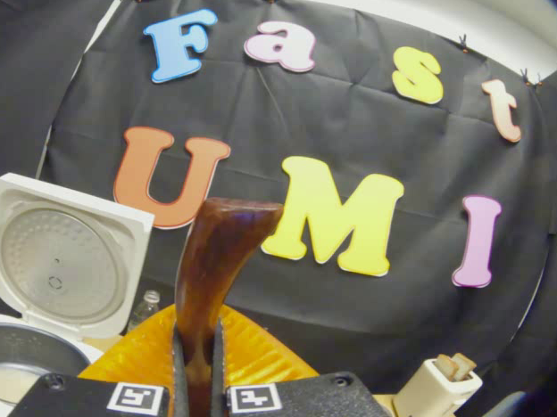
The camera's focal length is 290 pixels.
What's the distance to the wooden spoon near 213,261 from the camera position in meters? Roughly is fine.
~0.10 metres
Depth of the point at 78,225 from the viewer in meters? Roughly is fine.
~0.27 metres
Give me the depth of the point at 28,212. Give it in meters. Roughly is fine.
~0.24 metres
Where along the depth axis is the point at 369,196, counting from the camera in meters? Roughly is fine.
~0.74 metres
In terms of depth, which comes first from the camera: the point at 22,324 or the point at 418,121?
The point at 22,324
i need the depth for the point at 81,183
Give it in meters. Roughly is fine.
~0.68 metres
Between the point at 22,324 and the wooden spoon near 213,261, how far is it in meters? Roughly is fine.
~0.39 metres
